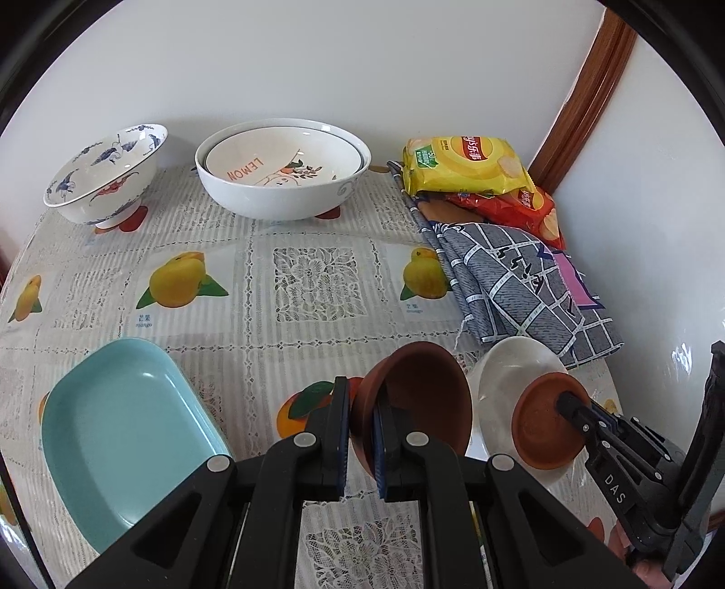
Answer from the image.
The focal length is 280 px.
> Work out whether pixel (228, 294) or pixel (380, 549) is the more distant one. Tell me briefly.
Pixel (228, 294) is the farther one.
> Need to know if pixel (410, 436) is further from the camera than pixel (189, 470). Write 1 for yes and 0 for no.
0
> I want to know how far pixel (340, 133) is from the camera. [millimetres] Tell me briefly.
It's roughly 309 millimeters from the lens.
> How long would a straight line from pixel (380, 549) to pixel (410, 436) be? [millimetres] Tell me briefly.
About 145 millimeters apart.
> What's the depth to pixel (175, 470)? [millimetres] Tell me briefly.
The camera is 136 millimeters from pixel (175, 470).
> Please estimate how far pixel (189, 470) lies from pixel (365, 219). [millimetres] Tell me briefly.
Around 308 millimeters.
